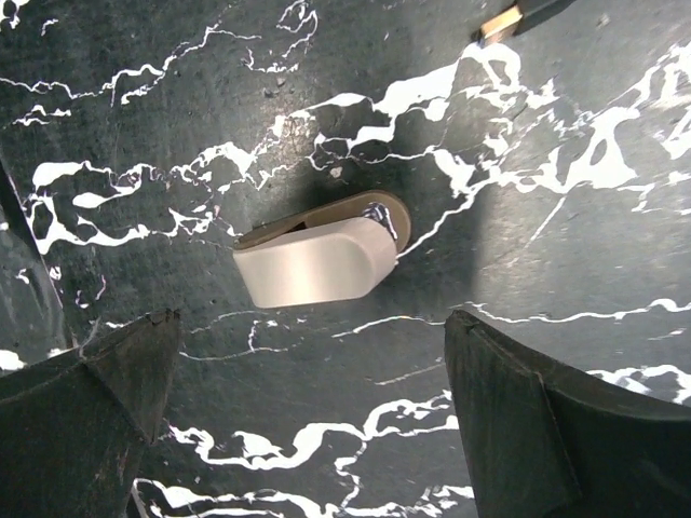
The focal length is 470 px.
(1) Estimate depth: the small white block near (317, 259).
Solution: 5.7 in
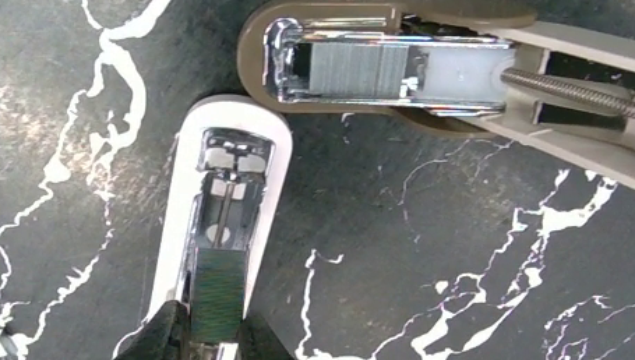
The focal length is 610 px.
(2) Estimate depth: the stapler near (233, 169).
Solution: 6.2 in
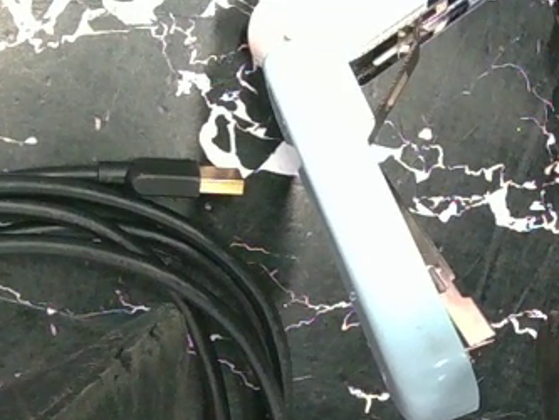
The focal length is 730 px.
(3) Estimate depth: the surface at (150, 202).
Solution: 8.1 in
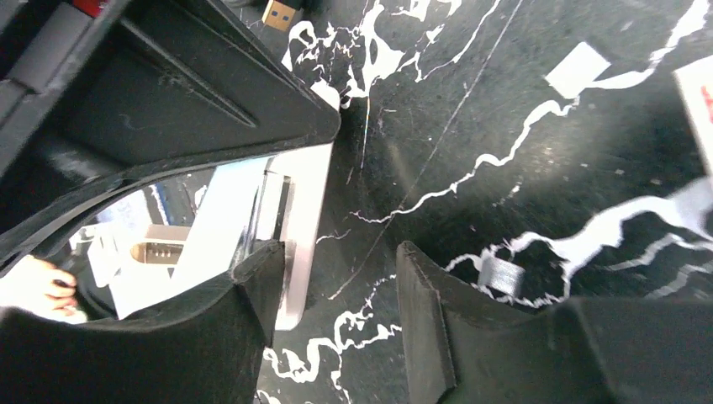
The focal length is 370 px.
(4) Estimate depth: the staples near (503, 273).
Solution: 5.0 in
